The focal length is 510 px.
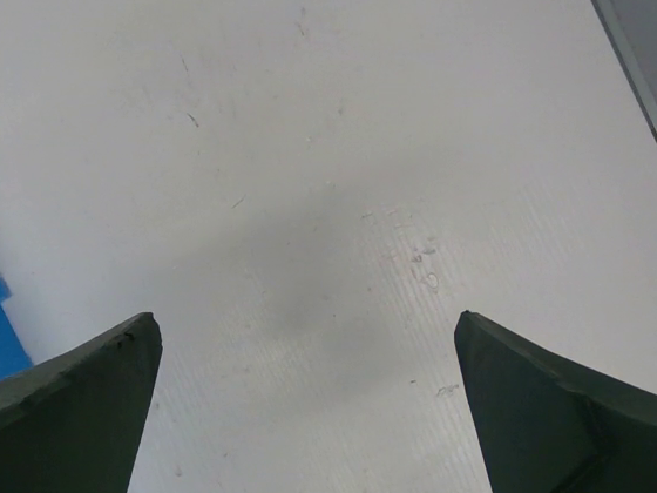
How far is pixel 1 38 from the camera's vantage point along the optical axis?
373mm

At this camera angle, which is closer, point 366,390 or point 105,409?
point 105,409

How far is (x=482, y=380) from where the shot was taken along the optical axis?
0.419ft

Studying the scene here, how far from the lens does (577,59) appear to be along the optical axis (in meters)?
0.36

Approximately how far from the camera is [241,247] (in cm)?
35.9

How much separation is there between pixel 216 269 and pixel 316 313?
3.05 inches

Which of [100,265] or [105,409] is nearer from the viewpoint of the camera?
[105,409]

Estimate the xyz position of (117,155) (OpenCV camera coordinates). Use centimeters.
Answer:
(-15.3, -6.6, 36.3)

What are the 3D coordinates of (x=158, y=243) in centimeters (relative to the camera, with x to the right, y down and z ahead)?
(-12.2, -0.2, 36.0)

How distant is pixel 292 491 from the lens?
0.35 meters

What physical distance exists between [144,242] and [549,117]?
30.0 cm

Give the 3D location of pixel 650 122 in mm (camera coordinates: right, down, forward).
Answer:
(224, -86, 360)

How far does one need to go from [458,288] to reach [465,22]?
18.8 cm

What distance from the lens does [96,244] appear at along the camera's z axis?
360 millimetres

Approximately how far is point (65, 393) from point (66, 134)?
0.33 meters

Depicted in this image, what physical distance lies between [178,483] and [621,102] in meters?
0.41

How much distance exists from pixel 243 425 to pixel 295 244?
133 millimetres

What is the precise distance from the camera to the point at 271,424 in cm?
35.1

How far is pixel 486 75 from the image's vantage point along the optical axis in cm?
36.3

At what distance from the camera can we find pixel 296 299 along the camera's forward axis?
356mm
